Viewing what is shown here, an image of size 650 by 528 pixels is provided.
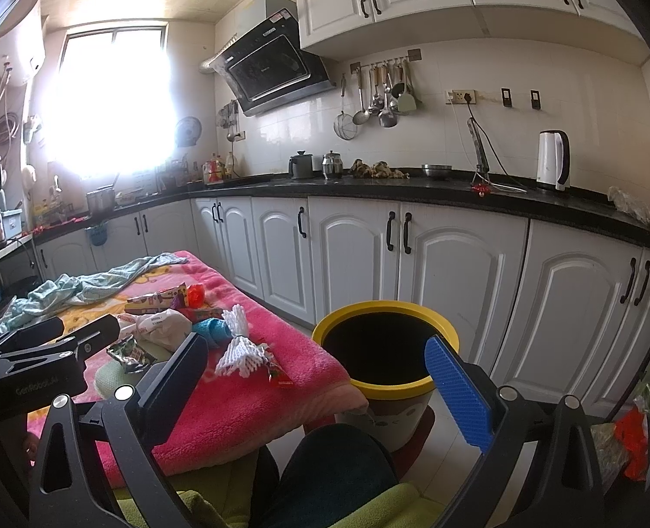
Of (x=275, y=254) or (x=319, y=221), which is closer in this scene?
(x=319, y=221)

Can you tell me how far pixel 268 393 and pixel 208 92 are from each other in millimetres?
2844

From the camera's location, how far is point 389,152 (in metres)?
1.289

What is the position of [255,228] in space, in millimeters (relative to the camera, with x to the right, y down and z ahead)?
(-353, -181, 1318)

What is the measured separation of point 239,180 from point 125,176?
1186 millimetres

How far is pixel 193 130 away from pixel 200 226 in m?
1.102

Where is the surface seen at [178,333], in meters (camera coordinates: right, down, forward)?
(-0.200, 0.096, 0.316)

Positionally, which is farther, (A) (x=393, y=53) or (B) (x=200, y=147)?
(B) (x=200, y=147)

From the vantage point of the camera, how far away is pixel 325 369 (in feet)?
1.091

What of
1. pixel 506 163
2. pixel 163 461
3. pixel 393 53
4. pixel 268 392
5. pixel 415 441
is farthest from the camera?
pixel 393 53

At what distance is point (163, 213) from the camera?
1641 mm

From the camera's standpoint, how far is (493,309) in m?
0.660

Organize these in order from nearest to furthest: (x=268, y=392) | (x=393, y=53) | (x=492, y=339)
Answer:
1. (x=268, y=392)
2. (x=492, y=339)
3. (x=393, y=53)

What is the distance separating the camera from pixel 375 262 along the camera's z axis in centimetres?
90.3

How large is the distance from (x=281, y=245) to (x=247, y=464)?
1.033m

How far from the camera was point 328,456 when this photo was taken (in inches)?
10.87

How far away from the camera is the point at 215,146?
2280mm

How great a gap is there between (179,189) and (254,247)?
3.915 ft

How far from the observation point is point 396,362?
58.3cm

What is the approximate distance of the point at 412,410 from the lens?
0.395m

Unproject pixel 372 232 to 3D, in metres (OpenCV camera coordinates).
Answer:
(0.157, -0.105, 0.874)

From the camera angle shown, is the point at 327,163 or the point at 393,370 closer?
the point at 393,370

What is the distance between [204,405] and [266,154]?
6.470 ft
